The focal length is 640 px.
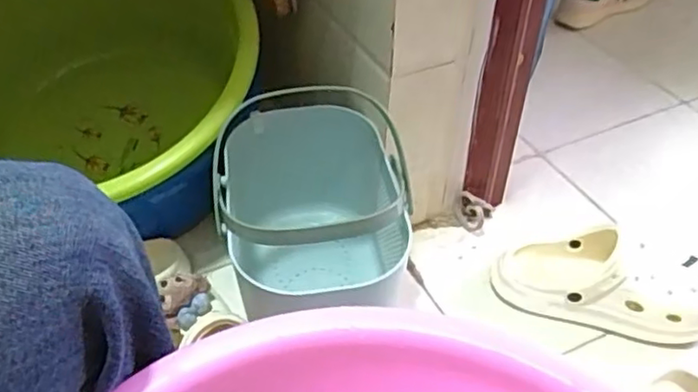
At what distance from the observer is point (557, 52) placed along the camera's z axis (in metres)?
1.212

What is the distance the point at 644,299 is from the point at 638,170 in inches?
11.79

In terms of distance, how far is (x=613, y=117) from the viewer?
1.088 meters

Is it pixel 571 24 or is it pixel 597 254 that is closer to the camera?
pixel 597 254

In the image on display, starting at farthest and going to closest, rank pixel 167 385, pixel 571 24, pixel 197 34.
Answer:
1. pixel 571 24
2. pixel 197 34
3. pixel 167 385

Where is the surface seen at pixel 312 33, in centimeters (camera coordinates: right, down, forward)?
(-4.8, -20.7, 80.4)

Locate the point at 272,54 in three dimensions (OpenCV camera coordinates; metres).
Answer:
(-0.103, -0.188, 0.838)

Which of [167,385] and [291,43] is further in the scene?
[291,43]

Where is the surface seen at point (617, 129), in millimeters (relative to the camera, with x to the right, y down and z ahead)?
(436, -109, 1064)

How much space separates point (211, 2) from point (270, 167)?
24.5 centimetres

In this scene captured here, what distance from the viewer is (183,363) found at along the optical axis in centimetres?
37.6

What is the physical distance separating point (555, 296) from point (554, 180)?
9.83 inches

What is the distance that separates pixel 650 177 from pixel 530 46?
13.58 inches

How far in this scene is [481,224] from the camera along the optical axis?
0.897 metres

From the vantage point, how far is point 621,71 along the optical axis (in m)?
1.184

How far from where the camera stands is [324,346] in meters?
0.390

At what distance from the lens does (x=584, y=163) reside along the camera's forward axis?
99.8 cm

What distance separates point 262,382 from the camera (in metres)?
0.394

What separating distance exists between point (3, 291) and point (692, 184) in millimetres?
945

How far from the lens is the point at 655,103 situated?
1107mm

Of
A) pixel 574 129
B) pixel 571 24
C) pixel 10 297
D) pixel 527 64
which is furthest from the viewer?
pixel 571 24

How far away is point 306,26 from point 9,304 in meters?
0.598

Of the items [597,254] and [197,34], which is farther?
[197,34]
